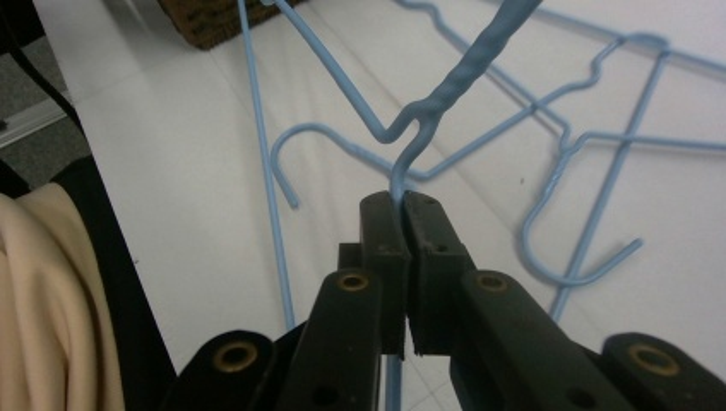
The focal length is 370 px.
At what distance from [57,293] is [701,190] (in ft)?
1.37

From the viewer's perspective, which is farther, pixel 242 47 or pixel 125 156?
pixel 242 47

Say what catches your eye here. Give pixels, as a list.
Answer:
- blue hanger (444, 95)

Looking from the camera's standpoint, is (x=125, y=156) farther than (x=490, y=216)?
Yes

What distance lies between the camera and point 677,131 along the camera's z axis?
242 millimetres

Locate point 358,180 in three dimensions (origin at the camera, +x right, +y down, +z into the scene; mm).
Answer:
(-2, -15, 239)

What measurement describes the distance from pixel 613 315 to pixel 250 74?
11.01 inches

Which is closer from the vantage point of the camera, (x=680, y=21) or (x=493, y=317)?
(x=493, y=317)

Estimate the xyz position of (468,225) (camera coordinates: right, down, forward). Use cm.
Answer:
(6.3, 1.2, 22.3)

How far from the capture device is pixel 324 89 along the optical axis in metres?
0.27

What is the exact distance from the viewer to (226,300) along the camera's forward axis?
0.21 m

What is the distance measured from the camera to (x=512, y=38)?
0.923ft

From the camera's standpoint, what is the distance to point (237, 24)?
0.29 metres

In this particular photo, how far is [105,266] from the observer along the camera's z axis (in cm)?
30.1

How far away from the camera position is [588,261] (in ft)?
0.69

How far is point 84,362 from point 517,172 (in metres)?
0.30

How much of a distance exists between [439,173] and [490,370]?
0.19 metres

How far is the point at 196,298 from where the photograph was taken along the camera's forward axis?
213 mm
